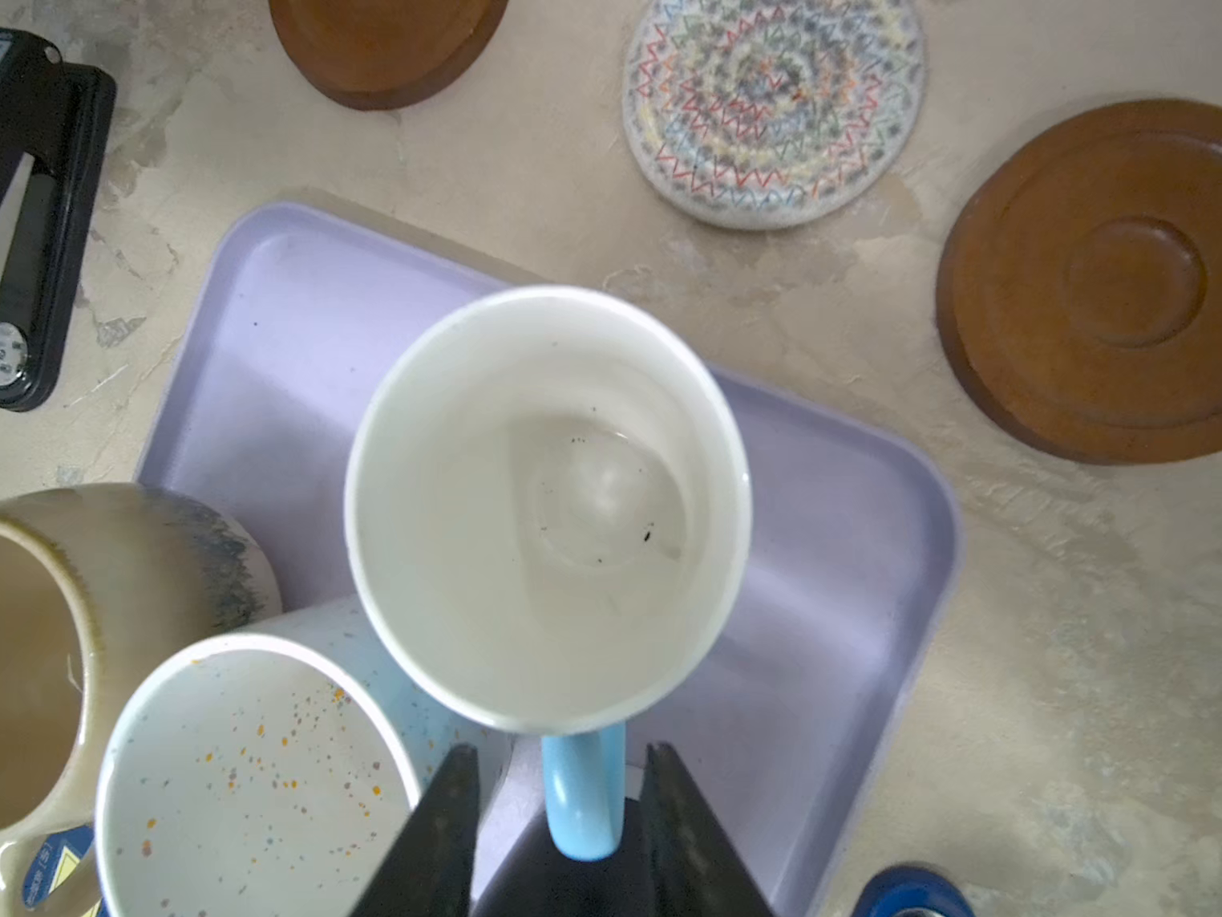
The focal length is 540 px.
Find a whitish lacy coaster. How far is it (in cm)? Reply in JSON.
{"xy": [770, 95], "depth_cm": 19.9}
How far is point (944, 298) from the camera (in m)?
0.187
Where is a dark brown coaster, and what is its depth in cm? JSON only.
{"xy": [1139, 298], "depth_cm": 17.6}
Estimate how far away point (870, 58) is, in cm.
19.3
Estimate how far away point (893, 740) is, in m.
0.190
